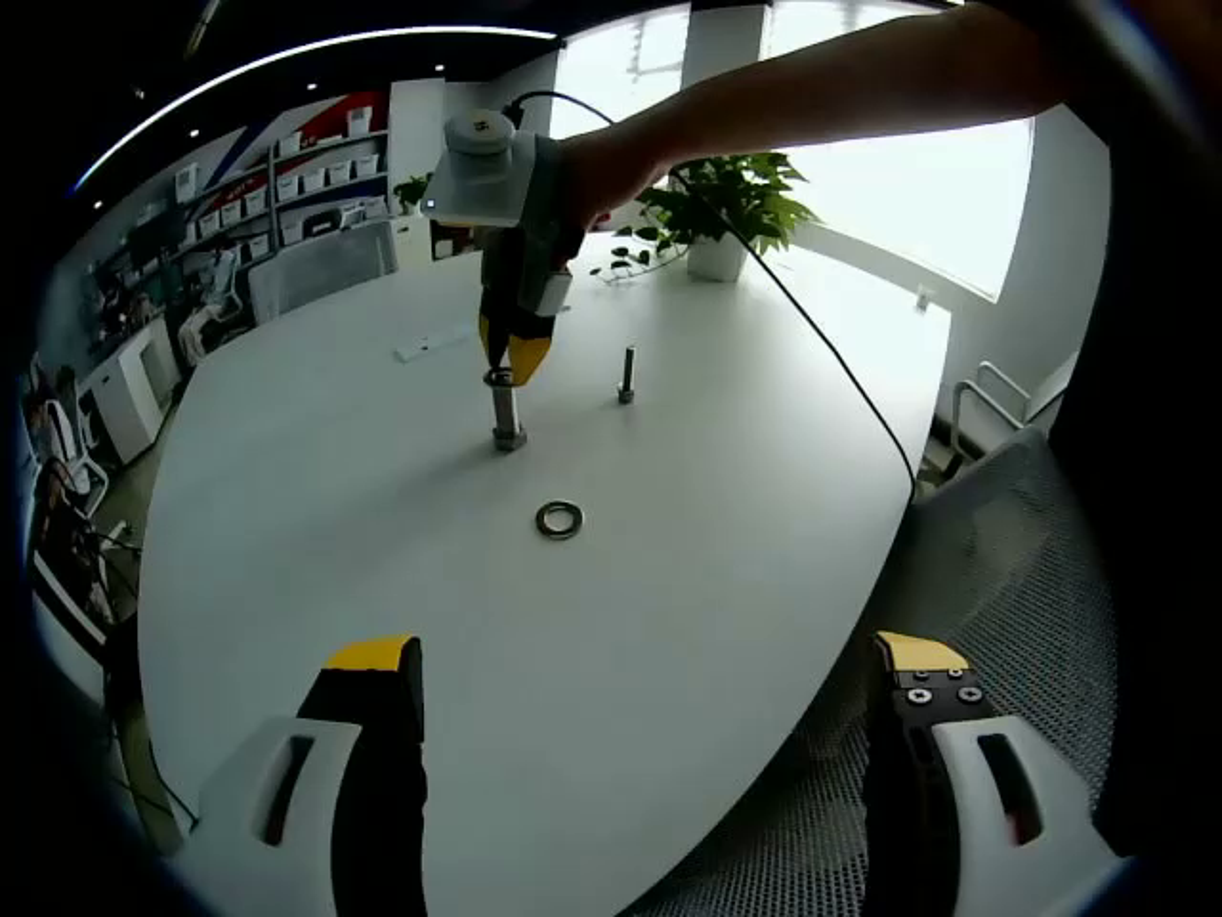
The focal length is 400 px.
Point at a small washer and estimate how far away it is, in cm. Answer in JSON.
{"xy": [545, 526], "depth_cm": 27.9}
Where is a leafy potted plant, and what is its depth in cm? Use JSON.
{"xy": [745, 190], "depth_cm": 70.2}
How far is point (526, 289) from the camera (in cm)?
24.4
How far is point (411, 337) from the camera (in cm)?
51.8
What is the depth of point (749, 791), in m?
0.154
